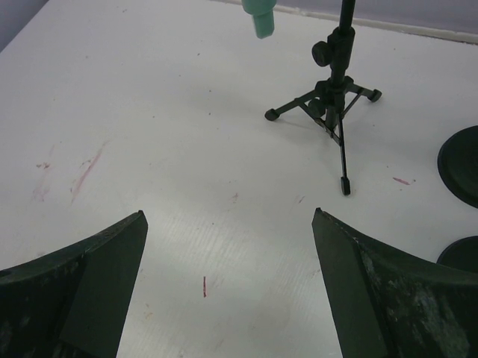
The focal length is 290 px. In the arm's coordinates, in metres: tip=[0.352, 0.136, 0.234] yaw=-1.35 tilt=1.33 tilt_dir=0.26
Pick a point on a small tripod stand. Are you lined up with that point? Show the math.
Small tripod stand: pixel (326, 98)
Spot straight below the gripper: (268, 278)
Error right in the image ≈ 0.082 m
Error up in the image ≈ 0.173 m
Image right, in the arm's axes = (cos(yaw), sin(yaw)) = (cos(-1.35), sin(-1.35)) = (0.219, -0.976)
Image up, in the arm's axes = (-sin(yaw), cos(yaw)) = (0.976, 0.219)
Move = error right * image right + error up * image up = 0.082 * (0.219, -0.976) + 0.173 * (0.976, 0.219) = (0.187, -0.042) m
Goal = tip + move = (0.352, 0.136) + (0.187, -0.042) = (0.539, 0.094) m
Length of the move = sqrt(0.187^2 + (-0.042)^2) = 0.192 m
Lined up (within 0.02 m)? 0.192 >= 0.02, so no
